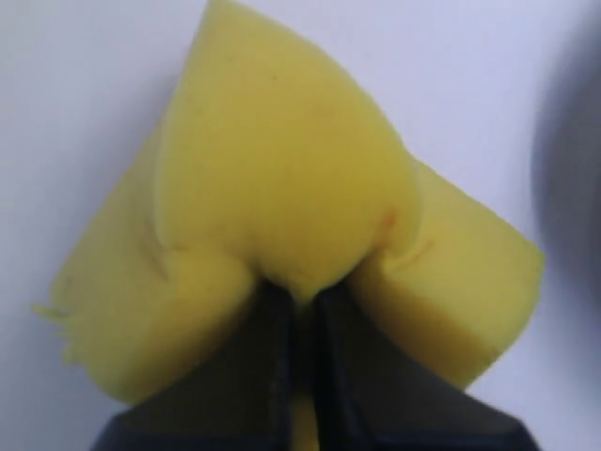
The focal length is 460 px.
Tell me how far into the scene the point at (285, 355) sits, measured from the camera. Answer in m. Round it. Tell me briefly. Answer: Looking through the camera, the point at (285, 355) is about 0.08 m away.
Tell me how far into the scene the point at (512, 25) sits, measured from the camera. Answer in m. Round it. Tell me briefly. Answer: Looking through the camera, the point at (512, 25) is about 0.16 m away.
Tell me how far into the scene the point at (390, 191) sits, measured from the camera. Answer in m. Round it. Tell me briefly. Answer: Looking through the camera, the point at (390, 191) is about 0.11 m away.
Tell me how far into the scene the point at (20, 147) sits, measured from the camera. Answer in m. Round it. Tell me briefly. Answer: Looking through the camera, the point at (20, 147) is about 0.16 m away.
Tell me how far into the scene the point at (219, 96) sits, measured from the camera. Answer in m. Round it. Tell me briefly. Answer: Looking through the camera, the point at (219, 96) is about 0.10 m away.
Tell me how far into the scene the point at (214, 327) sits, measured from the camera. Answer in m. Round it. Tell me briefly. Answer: Looking through the camera, the point at (214, 327) is about 0.10 m away.
